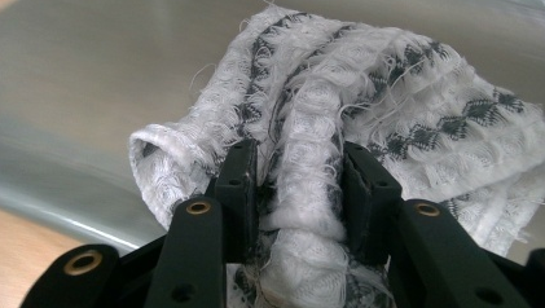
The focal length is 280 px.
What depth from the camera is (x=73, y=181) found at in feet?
0.354

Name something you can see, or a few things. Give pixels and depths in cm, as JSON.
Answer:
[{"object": "cloth", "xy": [399, 96], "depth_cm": 11.8}]

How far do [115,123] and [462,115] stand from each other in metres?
0.148

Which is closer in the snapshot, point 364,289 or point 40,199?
point 364,289

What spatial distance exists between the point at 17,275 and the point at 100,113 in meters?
0.068

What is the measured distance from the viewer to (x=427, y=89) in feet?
0.384

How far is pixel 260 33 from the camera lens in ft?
0.438

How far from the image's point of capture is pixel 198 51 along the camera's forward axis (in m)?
0.152

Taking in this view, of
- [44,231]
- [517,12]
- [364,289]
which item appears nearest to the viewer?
[364,289]

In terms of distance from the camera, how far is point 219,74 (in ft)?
0.399

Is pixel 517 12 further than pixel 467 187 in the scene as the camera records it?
Yes

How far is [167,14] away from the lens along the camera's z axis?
0.167m

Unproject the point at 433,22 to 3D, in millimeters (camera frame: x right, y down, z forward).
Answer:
(107, -88, 187)

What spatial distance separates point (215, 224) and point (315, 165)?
4.0cm

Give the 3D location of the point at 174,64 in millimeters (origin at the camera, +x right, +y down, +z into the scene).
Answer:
(-51, -47, 145)

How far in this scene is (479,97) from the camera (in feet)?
0.381

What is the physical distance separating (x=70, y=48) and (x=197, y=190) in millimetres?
117

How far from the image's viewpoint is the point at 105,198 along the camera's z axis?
10.6 cm
